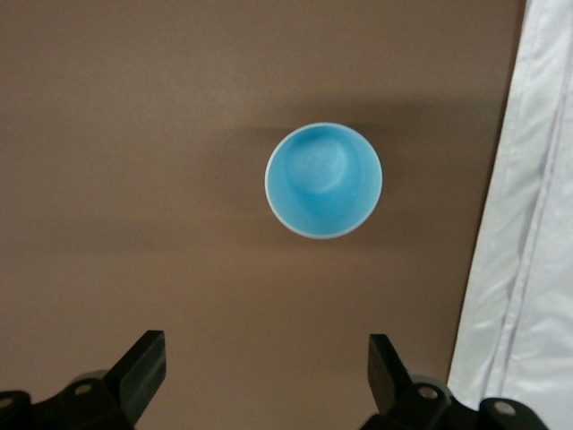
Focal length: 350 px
**Question:** How far is the point at (498, 153) from where the picture was taken, in centimetres?
**Answer:** Roughly 29.7 cm

**Question:** How far does the point at (543, 238) lie from the point of view of this shot, in centimetres?
**Answer:** Roughly 31.8 cm

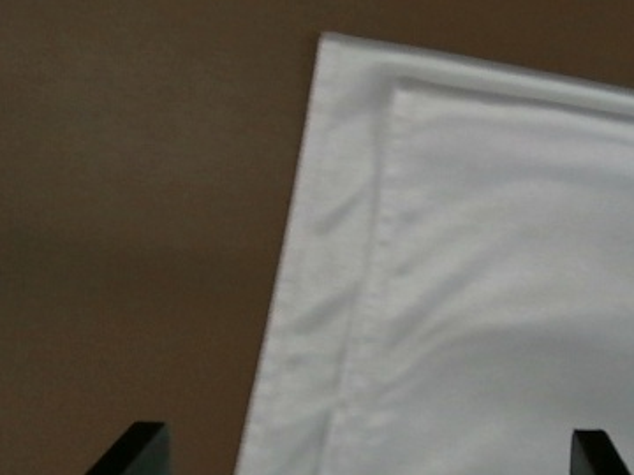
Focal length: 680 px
**Question:** How far is the point at (395, 81) from where the picture was taken, in centimetres?
**Answer:** Roughly 34.0 cm

**Question:** How far does the point at (543, 60) lie from the point of view of this shot, in centimetres?
**Answer:** Roughly 33.3 cm

